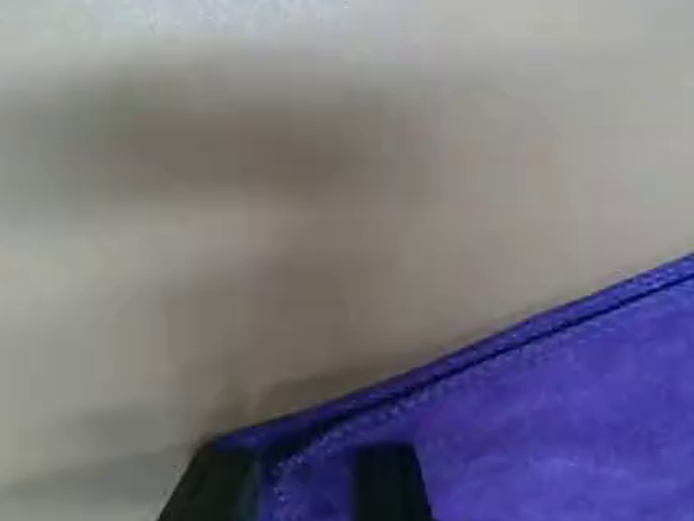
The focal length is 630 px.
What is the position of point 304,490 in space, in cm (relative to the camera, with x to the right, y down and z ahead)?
(-1.1, 6.2, 16.8)

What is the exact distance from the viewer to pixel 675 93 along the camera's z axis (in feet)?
0.502

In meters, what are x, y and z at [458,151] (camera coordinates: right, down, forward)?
(0.026, -0.026, 0.151)

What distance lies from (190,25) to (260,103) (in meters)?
0.022

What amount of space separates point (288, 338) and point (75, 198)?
6.0 cm

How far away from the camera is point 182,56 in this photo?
137 mm

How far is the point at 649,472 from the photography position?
0.615 feet

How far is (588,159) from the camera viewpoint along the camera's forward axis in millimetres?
156

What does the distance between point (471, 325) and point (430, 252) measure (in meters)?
0.024

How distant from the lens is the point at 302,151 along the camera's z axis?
5.77 inches

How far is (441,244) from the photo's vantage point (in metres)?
0.158

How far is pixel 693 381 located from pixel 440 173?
0.322 feet

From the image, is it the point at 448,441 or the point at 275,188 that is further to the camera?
the point at 448,441

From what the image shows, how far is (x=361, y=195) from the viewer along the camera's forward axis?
0.152m

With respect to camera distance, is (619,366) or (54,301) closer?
(54,301)

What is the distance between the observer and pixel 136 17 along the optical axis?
0.437 feet

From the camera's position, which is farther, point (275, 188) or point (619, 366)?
point (619, 366)

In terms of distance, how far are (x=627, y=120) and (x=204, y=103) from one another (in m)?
0.101

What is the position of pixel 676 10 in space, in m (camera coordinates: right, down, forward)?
(0.077, -0.058, 0.147)

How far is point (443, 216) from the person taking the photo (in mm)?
156

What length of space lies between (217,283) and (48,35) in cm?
6.5
